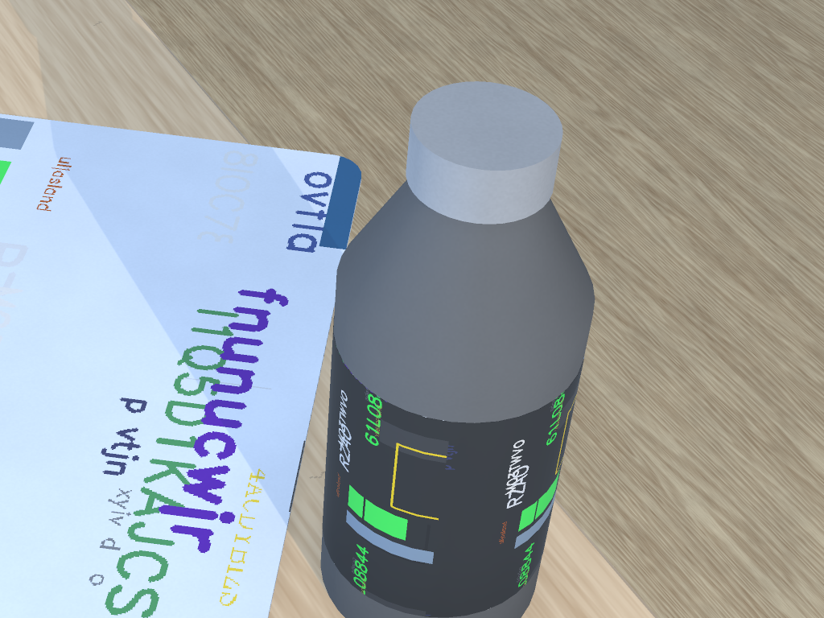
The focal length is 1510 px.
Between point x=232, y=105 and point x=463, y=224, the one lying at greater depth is point x=232, y=105.
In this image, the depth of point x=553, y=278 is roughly 30.6 centimetres.
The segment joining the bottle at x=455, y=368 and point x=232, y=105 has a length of 180.6 centimetres.
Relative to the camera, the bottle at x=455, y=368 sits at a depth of 30.3 centimetres.
